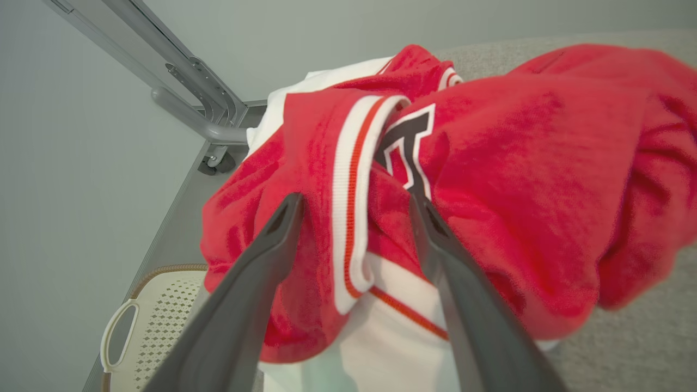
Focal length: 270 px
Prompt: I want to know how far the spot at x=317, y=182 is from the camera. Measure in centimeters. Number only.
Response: 9.7

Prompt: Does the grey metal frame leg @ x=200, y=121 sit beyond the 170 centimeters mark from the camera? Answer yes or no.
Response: No.

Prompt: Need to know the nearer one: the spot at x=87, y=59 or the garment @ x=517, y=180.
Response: garment @ x=517, y=180

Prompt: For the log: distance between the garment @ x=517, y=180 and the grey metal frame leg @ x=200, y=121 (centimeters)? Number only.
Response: 77.0

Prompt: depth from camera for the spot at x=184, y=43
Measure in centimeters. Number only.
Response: 61.5

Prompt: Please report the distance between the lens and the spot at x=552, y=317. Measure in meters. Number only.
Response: 0.067

